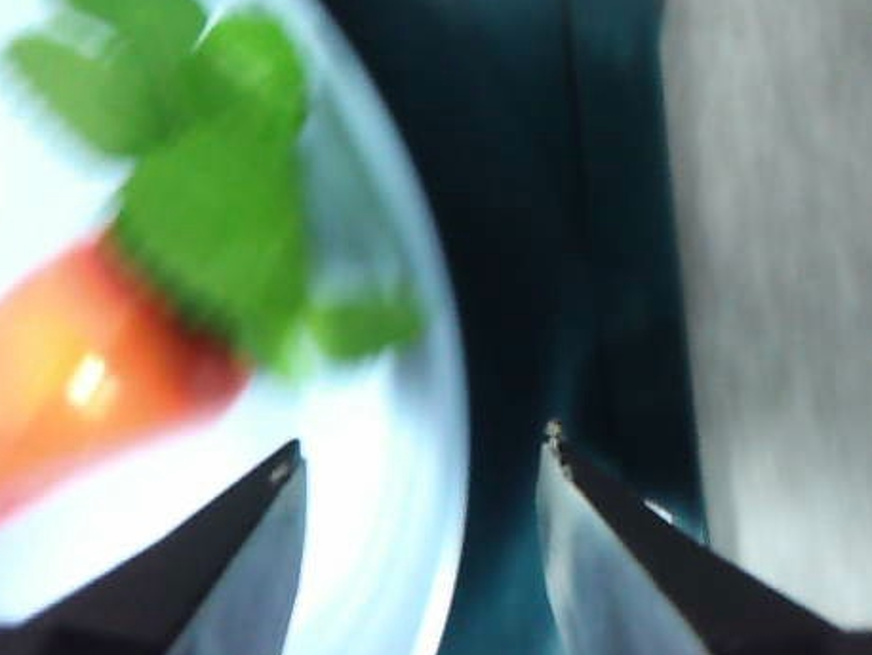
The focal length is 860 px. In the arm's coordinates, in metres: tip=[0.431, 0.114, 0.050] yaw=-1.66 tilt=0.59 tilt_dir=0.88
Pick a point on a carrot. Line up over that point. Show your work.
Carrot: at (77, 366)
Spot straight below the gripper: (443, 496)
Offset right in the image ≈ -0.052 m
Offset up in the image ≈ 0.017 m
Image right, in the arm's axes = (cos(yaw), sin(yaw)) = (cos(-1.66), sin(-1.66)) = (-0.089, -0.996)
Image up, in the arm's axes = (-sin(yaw), cos(yaw)) = (0.996, -0.089)
Move = offset right × image right + offset up × image up = -0.052 × (-0.089, -0.996) + 0.017 × (0.996, -0.089) = (0.022, 0.050) m
Target = tip + move = (0.431, 0.114) + (0.022, 0.050) = (0.453, 0.164) m
Distance to move = √(0.022² + 0.050²) = 0.055 m
Lined up before moving (within 0.02 m)? 0.055 ≥ 0.02, so no
